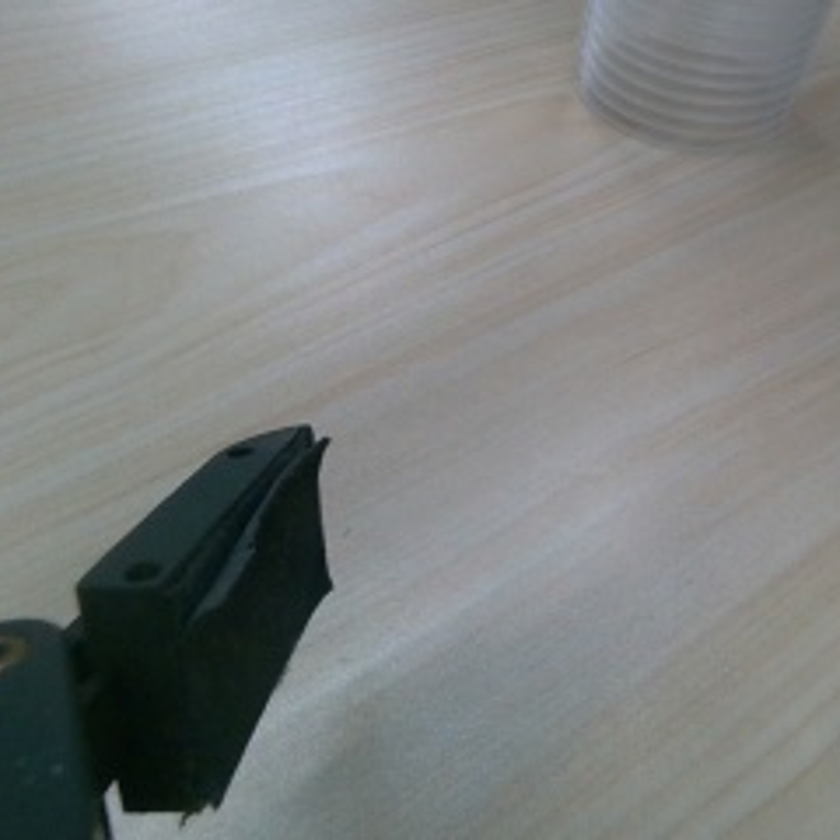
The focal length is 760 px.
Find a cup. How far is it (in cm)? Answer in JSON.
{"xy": [691, 61], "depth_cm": 21.0}
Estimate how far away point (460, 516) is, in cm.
15.1
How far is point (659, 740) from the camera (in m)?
0.129
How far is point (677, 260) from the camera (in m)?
0.201
